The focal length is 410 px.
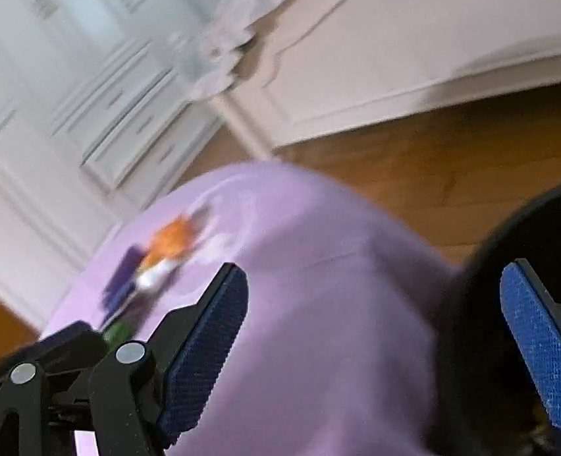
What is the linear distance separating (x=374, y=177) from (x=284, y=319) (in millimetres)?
1084

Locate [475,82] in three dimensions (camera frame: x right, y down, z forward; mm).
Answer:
(485, -362, 894)

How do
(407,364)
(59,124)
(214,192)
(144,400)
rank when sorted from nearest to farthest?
(144,400), (407,364), (214,192), (59,124)

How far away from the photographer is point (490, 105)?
3.613 ft

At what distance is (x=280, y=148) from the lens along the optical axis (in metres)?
1.603

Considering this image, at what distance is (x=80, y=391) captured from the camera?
0.262 feet

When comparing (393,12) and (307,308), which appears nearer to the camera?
(307,308)

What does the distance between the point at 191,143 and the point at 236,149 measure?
1.743ft

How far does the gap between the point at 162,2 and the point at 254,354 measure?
2.799 m

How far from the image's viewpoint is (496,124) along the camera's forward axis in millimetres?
1039

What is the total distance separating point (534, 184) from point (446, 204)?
237 millimetres

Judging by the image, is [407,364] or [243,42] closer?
[407,364]

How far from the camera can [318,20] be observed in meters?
0.963

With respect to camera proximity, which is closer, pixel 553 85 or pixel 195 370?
pixel 195 370

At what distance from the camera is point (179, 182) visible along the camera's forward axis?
2484 mm

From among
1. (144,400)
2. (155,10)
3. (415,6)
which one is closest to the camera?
(144,400)

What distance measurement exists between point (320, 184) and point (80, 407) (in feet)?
0.896

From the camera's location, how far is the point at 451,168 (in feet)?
3.465

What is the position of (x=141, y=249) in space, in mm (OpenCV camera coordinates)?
(-165, 29, 463)

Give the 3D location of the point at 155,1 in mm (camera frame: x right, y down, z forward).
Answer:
(-923, -1463, 2377)

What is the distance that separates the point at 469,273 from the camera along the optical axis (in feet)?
0.973

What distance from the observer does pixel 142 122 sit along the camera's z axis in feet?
7.738

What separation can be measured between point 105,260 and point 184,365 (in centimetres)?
52.9
